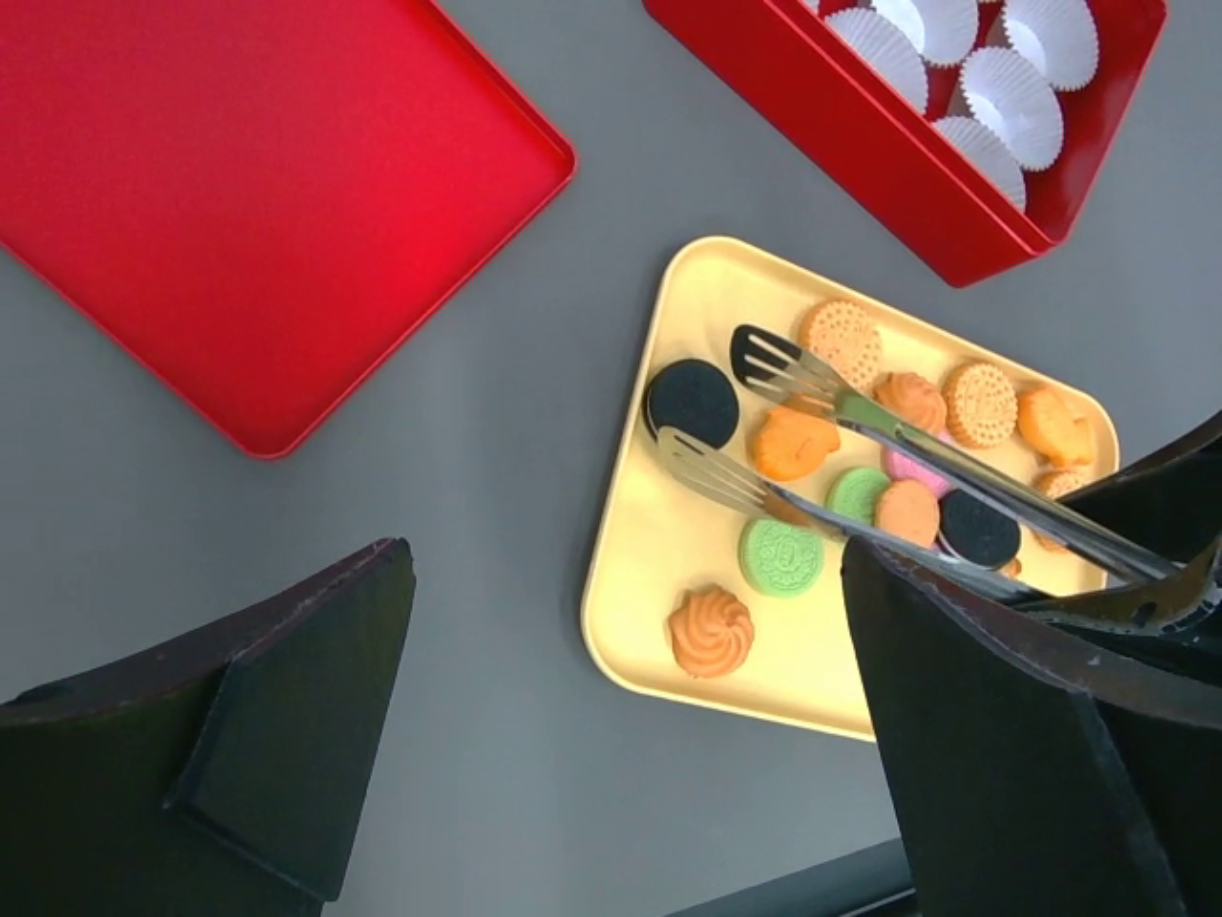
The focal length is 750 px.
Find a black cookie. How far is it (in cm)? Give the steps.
Pixel: (690, 396)
Edges: (645, 392), (737, 409)
Span in pixels = √((737 - 645)² + (409 - 392)²) = 94 px
Actual span ≈ 4.6 cm
Depth = focal length · actual span / span in pixels = 750 · 4.6 / 94 = 36.7 cm
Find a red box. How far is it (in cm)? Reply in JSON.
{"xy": [770, 48], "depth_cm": 35.7}
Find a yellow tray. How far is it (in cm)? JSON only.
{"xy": [669, 543], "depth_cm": 35.1}
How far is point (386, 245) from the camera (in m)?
0.323
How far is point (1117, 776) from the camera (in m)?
0.065
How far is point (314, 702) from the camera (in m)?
0.104
